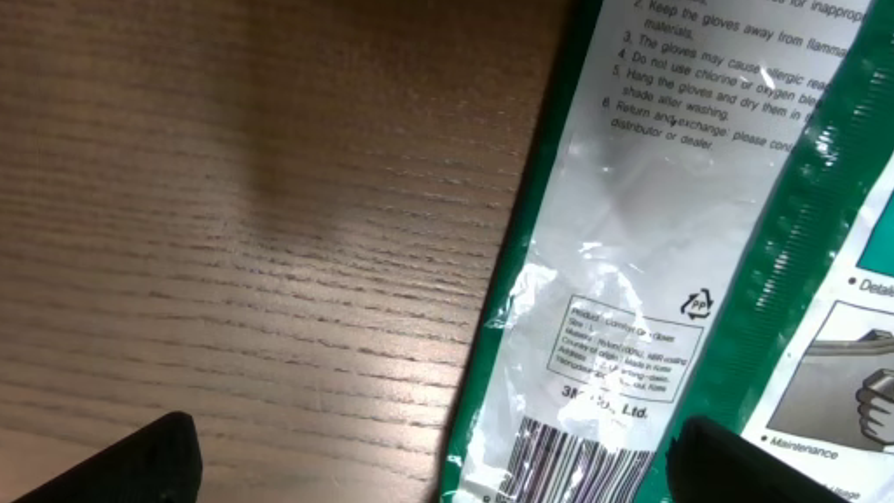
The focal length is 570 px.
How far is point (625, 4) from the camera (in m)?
0.117
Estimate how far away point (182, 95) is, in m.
0.131
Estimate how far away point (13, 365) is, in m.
0.154
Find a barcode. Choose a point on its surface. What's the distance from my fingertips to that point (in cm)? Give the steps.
Where the fingertips would meet: at (425, 446), depth ≈ 9.5 cm
Barcode: at (573, 481), depth ≈ 15.8 cm
Forward = object depth − fingertip depth = 15.8 − 9.5 = 6.3 cm
Right of the fingertips ≈ 4.1 cm
Down from the fingertips ≈ 3.2 cm
Distance = √(forward² + right² + down²) = √(6.3² + 4.1² + 3.2²) = 8.2 cm
